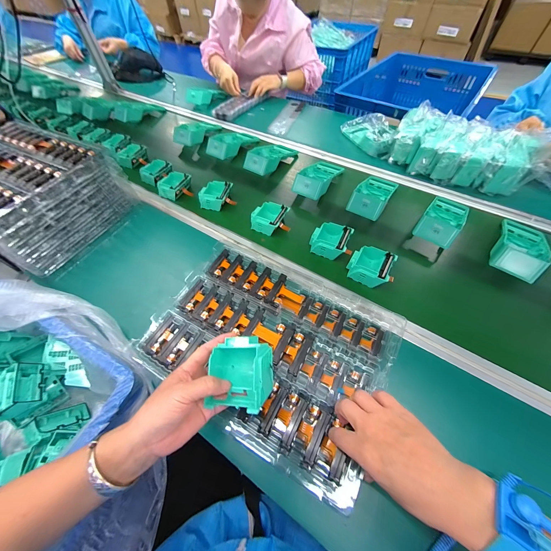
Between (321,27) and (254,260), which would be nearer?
(254,260)

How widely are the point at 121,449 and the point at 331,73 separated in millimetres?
1961

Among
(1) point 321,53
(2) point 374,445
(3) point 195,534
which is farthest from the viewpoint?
(1) point 321,53

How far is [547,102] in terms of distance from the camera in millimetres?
766

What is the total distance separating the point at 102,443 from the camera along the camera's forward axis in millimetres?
236

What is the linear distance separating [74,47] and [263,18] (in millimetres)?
1264

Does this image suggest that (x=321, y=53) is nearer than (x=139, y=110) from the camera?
No

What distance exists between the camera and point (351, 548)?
28.5cm

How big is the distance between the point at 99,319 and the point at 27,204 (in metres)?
0.264

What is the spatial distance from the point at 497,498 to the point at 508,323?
1.939 ft

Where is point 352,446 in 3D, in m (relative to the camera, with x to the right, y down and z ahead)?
(0.084, 0.186, 0.258)

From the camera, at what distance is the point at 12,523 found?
20.2 cm

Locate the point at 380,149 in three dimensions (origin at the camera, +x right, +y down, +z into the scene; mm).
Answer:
(327, -389, 738)

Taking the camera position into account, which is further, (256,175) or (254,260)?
(256,175)

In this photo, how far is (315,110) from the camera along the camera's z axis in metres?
0.999

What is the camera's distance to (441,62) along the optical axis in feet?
4.123

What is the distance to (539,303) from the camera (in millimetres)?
534

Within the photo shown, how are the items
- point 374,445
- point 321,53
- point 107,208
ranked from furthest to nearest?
point 321,53 → point 107,208 → point 374,445

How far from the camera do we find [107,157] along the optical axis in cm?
53.7

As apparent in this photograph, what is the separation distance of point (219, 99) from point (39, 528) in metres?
1.332

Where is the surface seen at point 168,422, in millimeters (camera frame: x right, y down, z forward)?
(-109, 150, 242)

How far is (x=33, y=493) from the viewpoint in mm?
213

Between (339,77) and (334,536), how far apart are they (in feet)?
6.656
